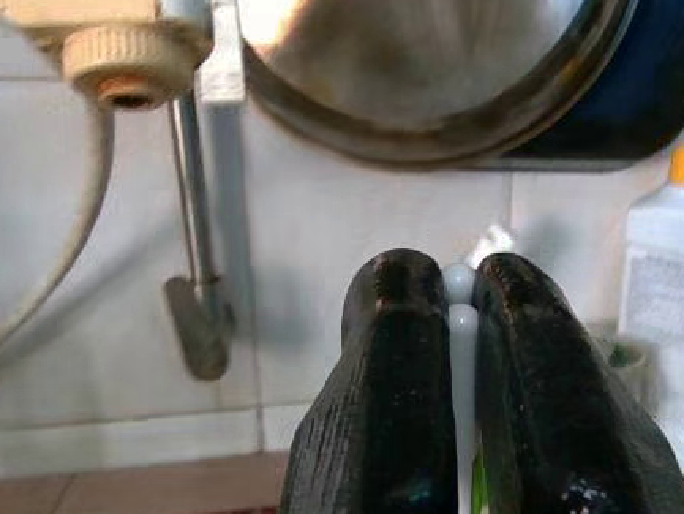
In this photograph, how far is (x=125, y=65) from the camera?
8.57 inches

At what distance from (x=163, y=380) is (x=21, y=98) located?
0.680 ft

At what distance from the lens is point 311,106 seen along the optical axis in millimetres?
373

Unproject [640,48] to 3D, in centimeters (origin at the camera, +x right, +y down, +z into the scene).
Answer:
(19.0, -13.4, 38.5)

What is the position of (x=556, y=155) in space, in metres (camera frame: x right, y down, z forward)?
(0.146, -0.069, 0.419)

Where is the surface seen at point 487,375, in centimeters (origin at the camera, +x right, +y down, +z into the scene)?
(1.9, 1.6, 8.4)

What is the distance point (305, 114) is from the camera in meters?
0.381

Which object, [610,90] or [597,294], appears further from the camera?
[597,294]

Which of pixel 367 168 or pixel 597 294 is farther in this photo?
pixel 597 294

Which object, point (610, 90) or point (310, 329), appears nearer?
point (610, 90)

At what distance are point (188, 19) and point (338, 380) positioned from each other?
0.589 feet

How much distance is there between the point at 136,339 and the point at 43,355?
61 millimetres

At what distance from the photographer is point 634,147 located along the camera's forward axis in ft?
1.375

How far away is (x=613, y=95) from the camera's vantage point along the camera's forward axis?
39.4 cm

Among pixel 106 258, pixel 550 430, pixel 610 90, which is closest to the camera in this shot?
pixel 550 430

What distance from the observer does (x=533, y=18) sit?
1.095 feet

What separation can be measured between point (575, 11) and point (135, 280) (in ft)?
1.066

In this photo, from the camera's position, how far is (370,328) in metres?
0.080

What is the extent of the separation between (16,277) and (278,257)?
0.169m

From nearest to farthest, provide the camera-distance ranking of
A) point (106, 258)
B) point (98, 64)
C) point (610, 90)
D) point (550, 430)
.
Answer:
point (550, 430)
point (98, 64)
point (610, 90)
point (106, 258)

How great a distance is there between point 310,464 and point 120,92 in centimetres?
19.4

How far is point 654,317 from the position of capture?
417mm

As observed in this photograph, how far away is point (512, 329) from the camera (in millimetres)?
76
